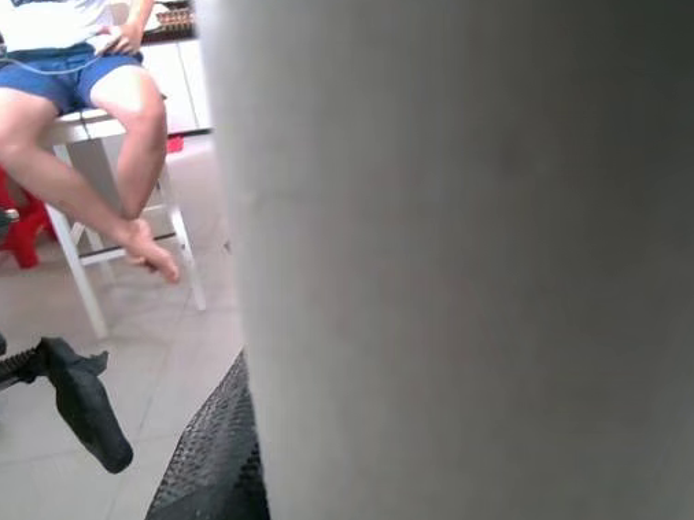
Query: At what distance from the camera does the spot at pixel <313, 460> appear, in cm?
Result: The camera is separated from the spot at pixel <313, 460> by 6.1cm.
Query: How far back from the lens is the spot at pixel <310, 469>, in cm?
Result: The spot at pixel <310, 469> lies at roughly 6.2cm from the camera.
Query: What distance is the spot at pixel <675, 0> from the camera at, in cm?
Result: In this image, the depth of the spot at pixel <675, 0> is roughly 4.0cm.
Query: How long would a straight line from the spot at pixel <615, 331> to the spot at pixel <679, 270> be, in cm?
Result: As the crow flies, the spot at pixel <615, 331> to the spot at pixel <679, 270> is 0.7cm.
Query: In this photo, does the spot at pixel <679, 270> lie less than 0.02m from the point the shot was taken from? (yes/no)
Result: No.
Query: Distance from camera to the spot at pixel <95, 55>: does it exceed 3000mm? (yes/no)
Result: No.
